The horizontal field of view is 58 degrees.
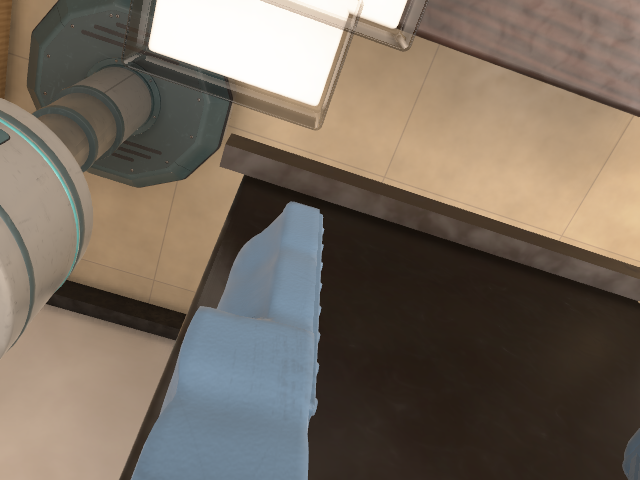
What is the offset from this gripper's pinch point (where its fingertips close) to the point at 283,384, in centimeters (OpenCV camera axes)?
(-0.2, 1.4, -6.8)

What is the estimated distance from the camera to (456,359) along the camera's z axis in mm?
702

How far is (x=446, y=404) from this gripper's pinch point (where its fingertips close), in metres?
0.519

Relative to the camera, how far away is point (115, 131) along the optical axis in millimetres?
1248

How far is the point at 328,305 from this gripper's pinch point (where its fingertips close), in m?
0.567

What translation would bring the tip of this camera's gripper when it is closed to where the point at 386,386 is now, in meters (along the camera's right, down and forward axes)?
(0.074, 0.149, 0.463)

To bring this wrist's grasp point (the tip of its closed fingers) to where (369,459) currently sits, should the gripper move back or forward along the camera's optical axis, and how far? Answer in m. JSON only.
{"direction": "forward", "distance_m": 0.367}

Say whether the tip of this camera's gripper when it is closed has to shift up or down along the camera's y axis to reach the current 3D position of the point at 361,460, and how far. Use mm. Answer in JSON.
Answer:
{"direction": "down", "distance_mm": 190}

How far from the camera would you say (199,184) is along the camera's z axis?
1.790m

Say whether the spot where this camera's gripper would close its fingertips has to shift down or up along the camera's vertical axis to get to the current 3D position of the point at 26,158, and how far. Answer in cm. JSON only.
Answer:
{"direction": "up", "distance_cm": 11.3}

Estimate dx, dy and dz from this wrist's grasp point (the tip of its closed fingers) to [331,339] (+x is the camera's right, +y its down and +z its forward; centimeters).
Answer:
(1.6, 10.6, 50.3)

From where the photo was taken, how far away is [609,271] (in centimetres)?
101.0

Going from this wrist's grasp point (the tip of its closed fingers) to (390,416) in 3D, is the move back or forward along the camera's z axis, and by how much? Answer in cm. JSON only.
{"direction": "forward", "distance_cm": 42.5}

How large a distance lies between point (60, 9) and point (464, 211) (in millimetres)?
1094

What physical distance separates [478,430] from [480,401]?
50 mm

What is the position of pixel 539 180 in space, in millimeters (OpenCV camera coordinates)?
(665, -180, 1751)

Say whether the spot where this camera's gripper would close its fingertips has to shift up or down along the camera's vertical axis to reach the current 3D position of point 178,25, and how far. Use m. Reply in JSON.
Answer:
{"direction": "up", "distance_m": 0.308}

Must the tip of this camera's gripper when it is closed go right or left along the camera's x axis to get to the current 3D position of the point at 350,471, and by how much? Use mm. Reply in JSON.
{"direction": "right", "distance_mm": 30}

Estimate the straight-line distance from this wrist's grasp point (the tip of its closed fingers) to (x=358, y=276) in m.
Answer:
0.653

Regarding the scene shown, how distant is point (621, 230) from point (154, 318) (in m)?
1.538
